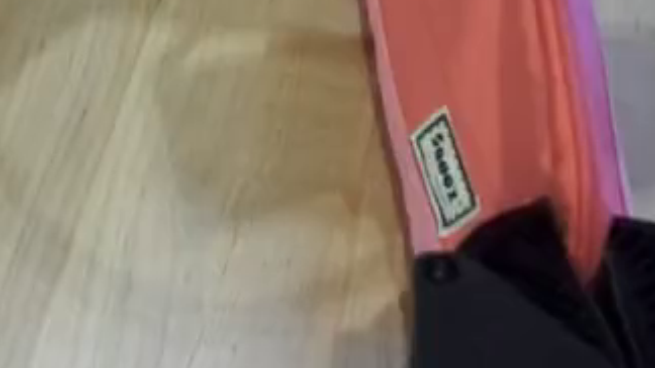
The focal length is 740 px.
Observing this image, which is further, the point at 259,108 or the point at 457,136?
the point at 259,108

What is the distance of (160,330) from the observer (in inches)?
9.67

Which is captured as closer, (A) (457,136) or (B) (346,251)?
(A) (457,136)

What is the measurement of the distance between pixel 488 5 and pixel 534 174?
5.2cm

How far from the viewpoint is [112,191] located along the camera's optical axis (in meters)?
0.26

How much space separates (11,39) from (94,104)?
0.134 feet

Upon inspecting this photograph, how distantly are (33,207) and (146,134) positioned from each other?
0.146 feet

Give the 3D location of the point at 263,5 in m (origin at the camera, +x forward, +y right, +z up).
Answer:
(0.301, -0.025, 0.072)

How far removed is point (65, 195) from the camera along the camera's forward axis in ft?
0.86

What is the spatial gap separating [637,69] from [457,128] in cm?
13.8

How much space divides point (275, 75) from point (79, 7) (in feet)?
0.26

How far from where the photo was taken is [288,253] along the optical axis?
26.0 cm

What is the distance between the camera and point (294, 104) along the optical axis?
284 millimetres

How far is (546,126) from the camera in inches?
7.46

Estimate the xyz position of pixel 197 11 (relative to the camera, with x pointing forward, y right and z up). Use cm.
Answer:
(29.7, -5.1, 6.8)

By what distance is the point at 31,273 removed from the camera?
0.25 meters

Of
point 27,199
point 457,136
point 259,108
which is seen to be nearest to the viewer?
point 457,136

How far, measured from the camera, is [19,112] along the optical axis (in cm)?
27.3

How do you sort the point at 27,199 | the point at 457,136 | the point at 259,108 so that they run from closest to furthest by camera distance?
the point at 457,136 < the point at 27,199 < the point at 259,108

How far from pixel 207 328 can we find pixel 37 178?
79mm

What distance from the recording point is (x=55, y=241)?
25.5 cm

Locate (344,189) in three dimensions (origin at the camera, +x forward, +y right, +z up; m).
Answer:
(0.272, 0.007, -0.002)

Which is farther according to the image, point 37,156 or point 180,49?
point 180,49
